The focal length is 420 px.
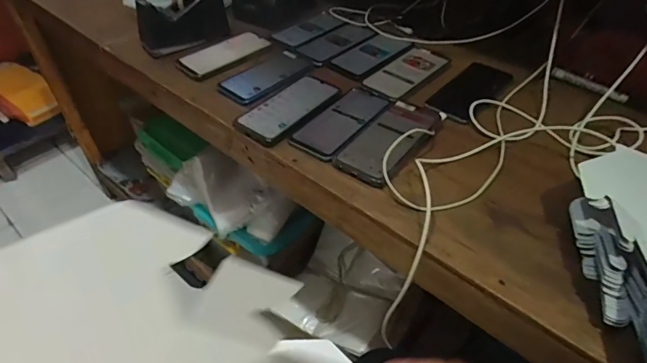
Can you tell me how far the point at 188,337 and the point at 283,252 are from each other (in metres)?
0.693

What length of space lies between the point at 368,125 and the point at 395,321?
0.430 meters

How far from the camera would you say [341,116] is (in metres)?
0.610

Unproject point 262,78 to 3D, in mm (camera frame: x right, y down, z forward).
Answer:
(-100, -170, 688)

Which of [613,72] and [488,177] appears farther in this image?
[613,72]

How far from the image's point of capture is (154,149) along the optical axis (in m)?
1.170

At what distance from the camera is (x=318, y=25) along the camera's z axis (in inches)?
31.97

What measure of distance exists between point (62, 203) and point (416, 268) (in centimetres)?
159.9

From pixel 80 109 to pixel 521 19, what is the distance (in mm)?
1227

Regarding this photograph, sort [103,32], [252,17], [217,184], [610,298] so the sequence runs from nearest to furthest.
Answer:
[610,298] → [252,17] → [217,184] → [103,32]

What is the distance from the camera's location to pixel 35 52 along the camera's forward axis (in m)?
1.169

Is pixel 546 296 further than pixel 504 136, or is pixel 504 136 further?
pixel 504 136

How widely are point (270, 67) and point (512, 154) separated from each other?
40.5 cm

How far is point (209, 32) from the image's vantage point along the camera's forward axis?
765mm

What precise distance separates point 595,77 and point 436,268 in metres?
0.439

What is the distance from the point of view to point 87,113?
1.296 metres

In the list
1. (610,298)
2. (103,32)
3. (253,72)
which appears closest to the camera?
(610,298)

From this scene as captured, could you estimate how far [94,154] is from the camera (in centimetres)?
138.5

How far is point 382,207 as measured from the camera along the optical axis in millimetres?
498

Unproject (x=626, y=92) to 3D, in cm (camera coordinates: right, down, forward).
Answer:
(46.5, -13.7, 64.3)

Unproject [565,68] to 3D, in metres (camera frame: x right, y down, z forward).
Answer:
(0.423, -0.198, 0.734)

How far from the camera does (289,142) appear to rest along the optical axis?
0.578 m

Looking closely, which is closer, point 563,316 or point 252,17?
point 563,316
